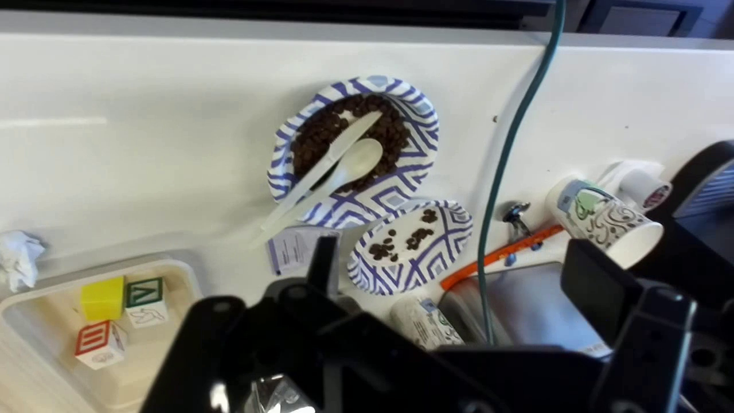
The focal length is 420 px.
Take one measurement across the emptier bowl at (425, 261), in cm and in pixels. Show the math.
Physical size ≈ 14.6 cm
Edge pixels: (357, 288), (463, 208)
Apparent size = √((463 − 357)² + (288 − 208)²) = 133 px
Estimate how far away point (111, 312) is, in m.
0.373
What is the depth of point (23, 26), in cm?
24.9
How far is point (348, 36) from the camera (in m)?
0.323
